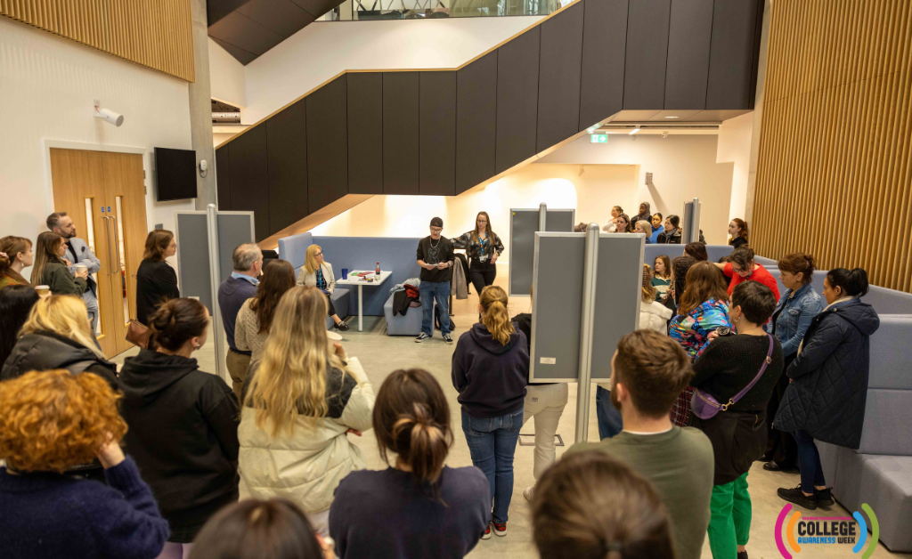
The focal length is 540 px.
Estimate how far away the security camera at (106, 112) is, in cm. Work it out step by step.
Edges: (94, 104), (122, 123)
Real span: about 38.1 cm
Span in the image = sqrt((122 - 94)^2 + (123 - 104)^2) = 34 px
Depth = focal length * real span / span in the image = 540 * 38.1 / 34 = 605.1 cm
